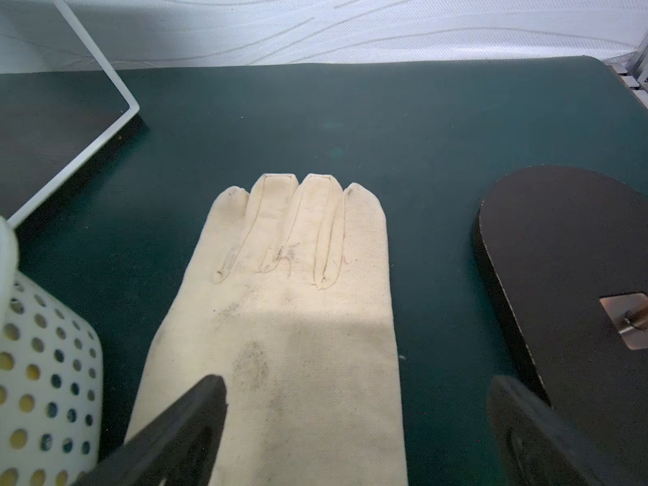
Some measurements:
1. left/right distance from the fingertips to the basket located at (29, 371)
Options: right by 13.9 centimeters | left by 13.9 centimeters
left by 13.9 centimeters
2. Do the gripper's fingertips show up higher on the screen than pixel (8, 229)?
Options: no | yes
no
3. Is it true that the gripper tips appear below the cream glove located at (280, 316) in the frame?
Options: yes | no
yes
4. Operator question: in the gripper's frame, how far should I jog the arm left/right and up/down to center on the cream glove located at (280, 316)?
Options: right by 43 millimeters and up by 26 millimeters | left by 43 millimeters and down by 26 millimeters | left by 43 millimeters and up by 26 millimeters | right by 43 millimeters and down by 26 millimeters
left by 43 millimeters and down by 26 millimeters
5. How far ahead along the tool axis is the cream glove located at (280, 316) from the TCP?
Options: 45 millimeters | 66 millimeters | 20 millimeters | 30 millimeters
66 millimeters
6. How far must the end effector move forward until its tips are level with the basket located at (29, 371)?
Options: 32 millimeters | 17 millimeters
17 millimeters
